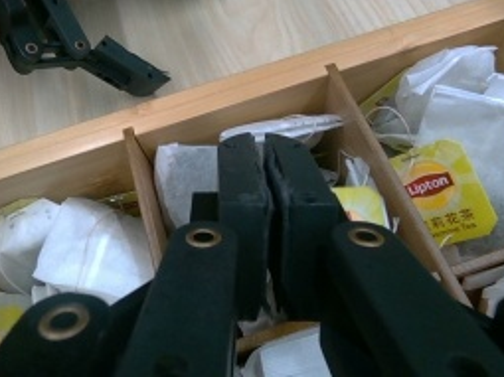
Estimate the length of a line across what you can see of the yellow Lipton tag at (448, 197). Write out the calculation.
True span ≈ 3.0 cm
Endpoints: (423, 147), (468, 237)
Span in pixels = √((468 − 423)² + (237 − 147)²) = 101 px
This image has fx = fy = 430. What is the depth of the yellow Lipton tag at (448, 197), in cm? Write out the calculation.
Distance from the camera = focal length × true span / span in pixels = 430 × 3.0 / 101 = 12.8 cm
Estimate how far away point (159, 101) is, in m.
0.144
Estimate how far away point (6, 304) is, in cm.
14.2
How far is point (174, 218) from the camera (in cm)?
12.4
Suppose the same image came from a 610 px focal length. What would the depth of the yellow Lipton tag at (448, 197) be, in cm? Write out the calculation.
Distance from the camera = focal length × true span / span in pixels = 610 × 3.0 / 101 = 18.1 cm
